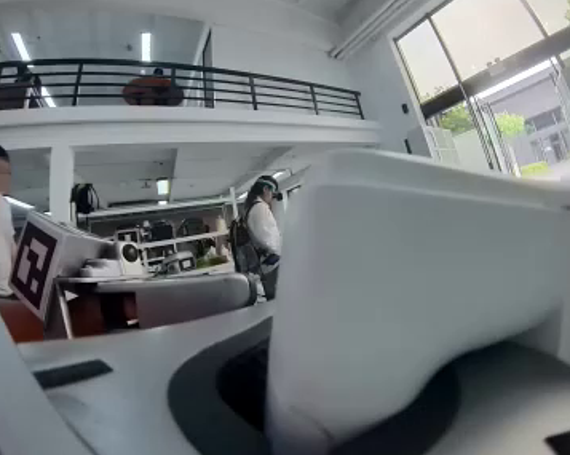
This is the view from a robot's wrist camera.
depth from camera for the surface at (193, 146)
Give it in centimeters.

286.5 centimeters

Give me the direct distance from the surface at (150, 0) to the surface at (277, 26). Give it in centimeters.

221.4 centimeters

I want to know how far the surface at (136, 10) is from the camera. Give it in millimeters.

2584 millimeters

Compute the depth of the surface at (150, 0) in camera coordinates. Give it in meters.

2.517 meters

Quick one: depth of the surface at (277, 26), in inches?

132.9 inches

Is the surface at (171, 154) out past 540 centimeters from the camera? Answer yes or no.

no

